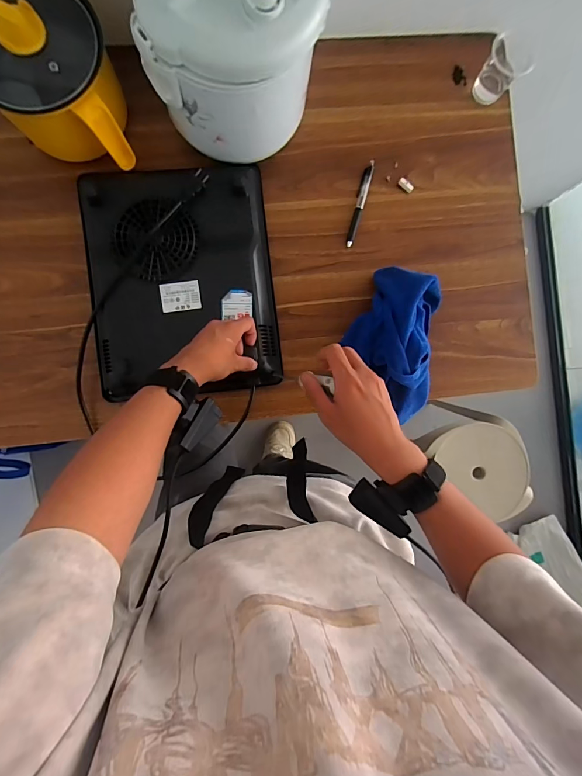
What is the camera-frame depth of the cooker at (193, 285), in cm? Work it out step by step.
Edges: (97, 172), (122, 402)
Physical size across the view: about 34.5 cm
Apparent size = sqrt((122 - 97)^2 + (402 - 172)^2) = 231 px
Focal length: about 370 px
Depth = focal length * physical size / apparent size = 370 * 34.5 / 231 = 55.3 cm
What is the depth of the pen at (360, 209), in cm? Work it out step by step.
Edges: (371, 160), (347, 248)
Physical size across the view: about 15.0 cm
Apparent size = sqrt((371 - 347)^2 + (248 - 160)^2) = 91 px
Depth = focal length * physical size / apparent size = 370 * 15.0 / 91 = 61.0 cm
